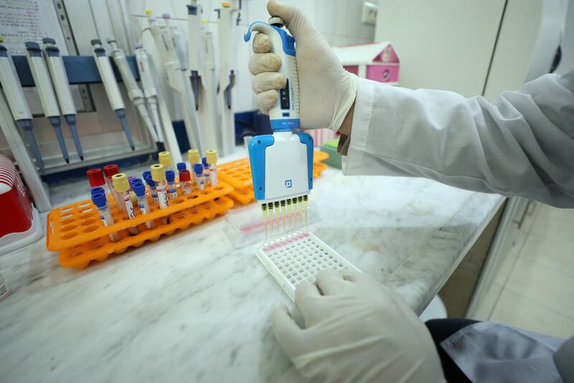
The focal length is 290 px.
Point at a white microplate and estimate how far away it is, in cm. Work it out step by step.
Pixel: (299, 259)
Opposite edges: (259, 259), (356, 267)
Apparent size = sqrt((356 - 259)^2 + (267 - 259)^2) = 97 px
Actual size ≈ 12.4 cm
Depth = focal length * actual size / apparent size = 290 * 12.4 / 97 = 37.1 cm
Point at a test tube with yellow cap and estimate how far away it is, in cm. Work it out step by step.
Pixel: (125, 197)
Opposite edges: (118, 173), (135, 234)
Apparent size = sqrt((135 - 118)^2 + (234 - 173)^2) = 63 px
Actual size ≈ 8.5 cm
Depth = focal length * actual size / apparent size = 290 * 8.5 / 63 = 39.1 cm
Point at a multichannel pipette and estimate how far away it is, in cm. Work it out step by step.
Pixel: (284, 144)
Opposite edges: (278, 17), (278, 226)
Apparent size = 226 - 17 = 209 px
Actual size ≈ 24.6 cm
Depth = focal length * actual size / apparent size = 290 * 24.6 / 209 = 34.1 cm
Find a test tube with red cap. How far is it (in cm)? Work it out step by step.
Pixel: (108, 180)
Opposite edges: (109, 164), (117, 204)
Apparent size = sqrt((117 - 109)^2 + (204 - 164)^2) = 41 px
Actual size ≈ 6.0 cm
Depth = focal length * actual size / apparent size = 290 * 6.0 / 41 = 42.4 cm
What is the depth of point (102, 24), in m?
0.57
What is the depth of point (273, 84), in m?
0.34
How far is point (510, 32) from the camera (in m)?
0.62
